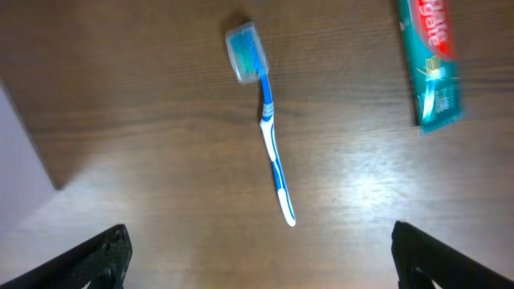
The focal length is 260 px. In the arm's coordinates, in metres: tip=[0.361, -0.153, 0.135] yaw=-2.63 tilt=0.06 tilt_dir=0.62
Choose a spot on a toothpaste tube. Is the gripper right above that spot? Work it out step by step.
Toothpaste tube: pixel (423, 13)
Where the gripper would land: (265, 117)
Offset right in the picture: about 0.098 m
Offset up in the picture: about 0.078 m
Picture right, in the arm's axes = (cos(yaw), sin(yaw)) = (cos(-2.63), sin(-2.63)) = (-0.872, -0.490)
Picture up, in the arm's axes = (-sin(yaw), cos(yaw)) = (0.490, -0.872)
Move = offset right * picture right + offset up * picture up = 0.098 * (-0.872, -0.490) + 0.078 * (0.490, -0.872) = (-0.047, -0.116) m
Goal = tip + move = (0.361, -0.153) + (-0.047, -0.116) = (0.314, -0.269) m
Length of the move = sqrt((-0.047)^2 + (-0.116)^2) = 0.125 m
Lined up (within 0.02 m)? 0.125 >= 0.02, so no
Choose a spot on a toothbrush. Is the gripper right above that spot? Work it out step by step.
Toothbrush: pixel (246, 55)
Where the gripper would land: (265, 117)
Offset right in the picture: about -0.014 m
Offset up in the picture: about 0.050 m
Picture right, in the arm's axes = (cos(yaw), sin(yaw)) = (cos(-2.63), sin(-2.63)) = (-0.872, -0.490)
Picture up, in the arm's axes = (-sin(yaw), cos(yaw)) = (0.490, -0.872)
Move = offset right * picture right + offset up * picture up = -0.014 * (-0.872, -0.490) + 0.050 * (0.490, -0.872) = (0.037, -0.037) m
Goal = tip + move = (0.361, -0.153) + (0.037, -0.037) = (0.398, -0.190) m
Length of the move = sqrt(0.037^2 + (-0.037)^2) = 0.052 m
Lined up (within 0.02 m)? 0.052 >= 0.02, so no
